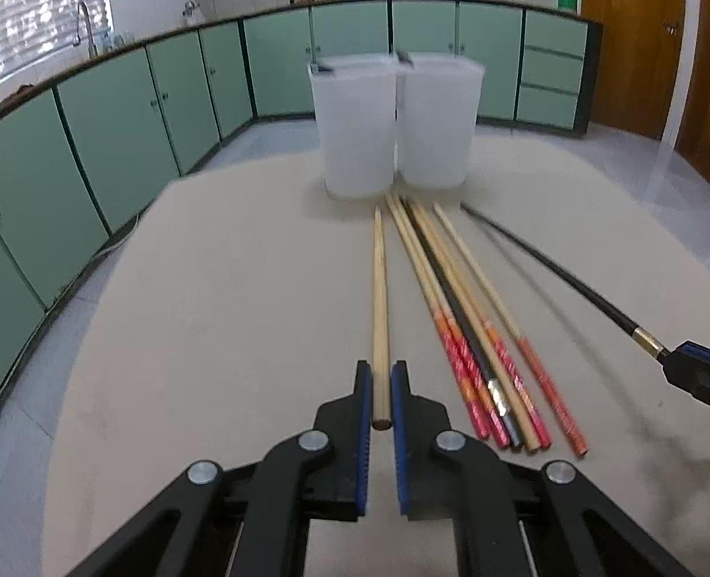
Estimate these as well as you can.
Depth-wise, the point at column 371, row 21 or the point at column 327, row 340: which comes first?
a. the point at column 327, row 340
b. the point at column 371, row 21
Answer: a
How far is the point at column 124, row 133 to the point at column 371, row 21?
a. 14.4 inches
b. 55.0 inches
c. 107.7 inches
d. 28.1 inches
Answer: b
Along the viewing direction, how far away is the point at column 282, row 393?
a. 7.5 inches
b. 15.4 inches
c. 10.7 inches
Answer: a
Tell me the distance from the viewpoint to the point at column 136, row 169.
a. 31.7 inches
b. 20.1 inches
c. 50.2 inches
d. 12.7 inches
Answer: c
What is the direct line distance between the point at column 327, row 340 and the point at column 136, row 169?
a. 31.0 inches
b. 59.7 inches
Answer: b
For the log: distance between the point at column 172, row 205 and the point at column 665, row 160?
a. 105.9 inches
b. 71.2 inches
c. 32.1 inches
d. 47.8 inches
Answer: a
How far away from the viewer does the point at column 172, row 205 sit?
a. 14.5 inches
b. 6.8 inches
Answer: a
Please tell me the depth of the point at column 124, row 133 as seen from the camera.
a. 4.3 inches
b. 9.4 inches
c. 20.7 inches
d. 45.3 inches
Answer: d
